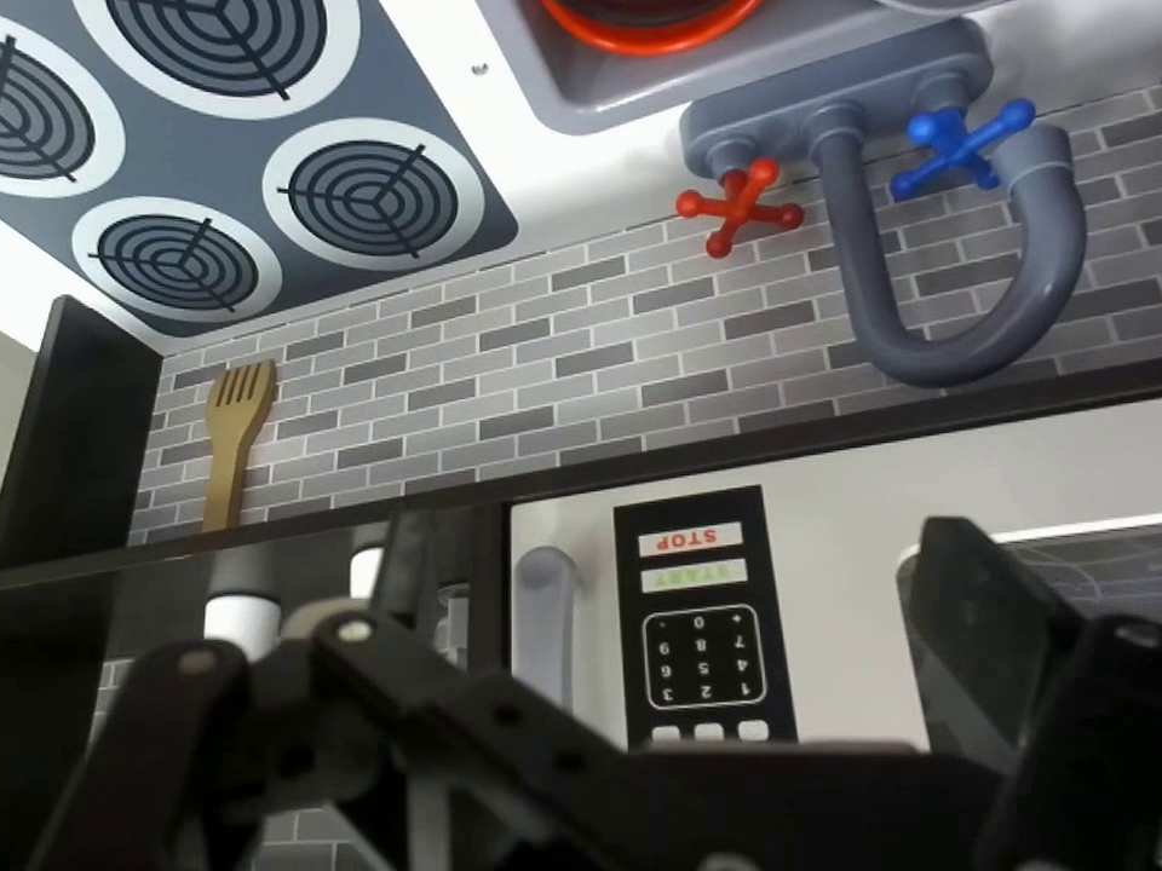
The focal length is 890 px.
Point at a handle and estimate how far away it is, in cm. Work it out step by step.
Position in the image: (541, 624)
Edge pixels: (512, 627), (573, 627)
Size in the image = 573 − 512 = 61 px
Actual size ≈ 1.8 cm
Distance = focal length × actual size / size in the image = 890 × 1.8 / 61 = 26.3 cm
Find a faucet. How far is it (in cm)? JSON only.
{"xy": [866, 278], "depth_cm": 35.1}
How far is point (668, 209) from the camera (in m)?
0.48
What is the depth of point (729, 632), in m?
0.26
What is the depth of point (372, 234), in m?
0.50
